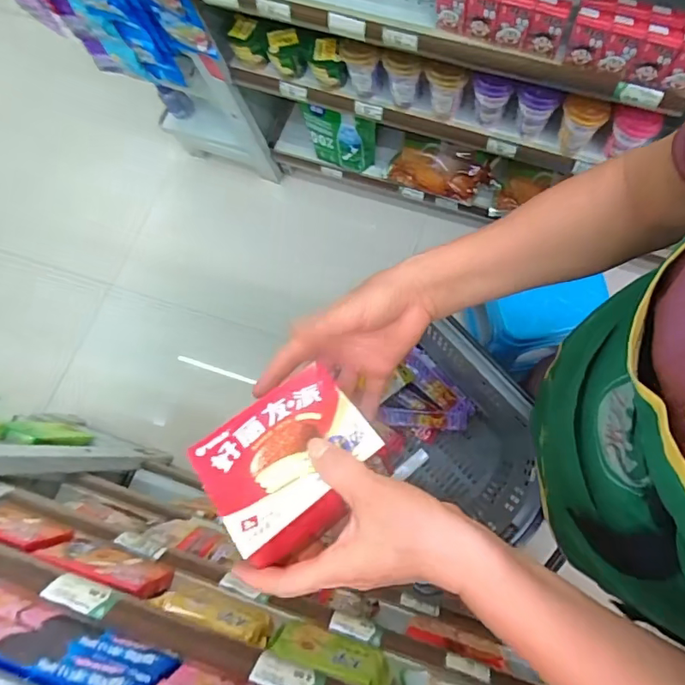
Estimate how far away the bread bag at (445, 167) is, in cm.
137.6
